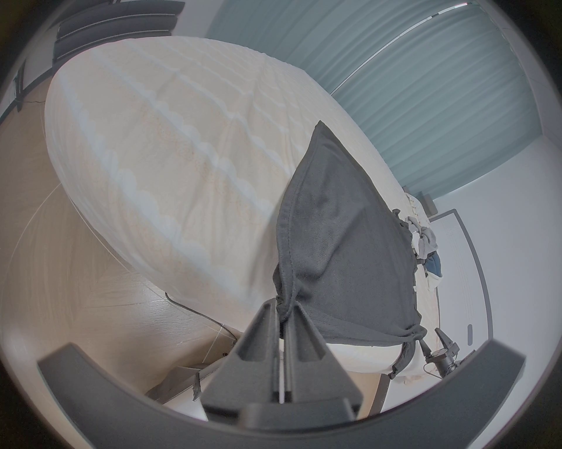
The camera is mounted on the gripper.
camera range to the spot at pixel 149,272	123 mm.
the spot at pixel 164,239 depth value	95 mm.
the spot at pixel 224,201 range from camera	124 mm.
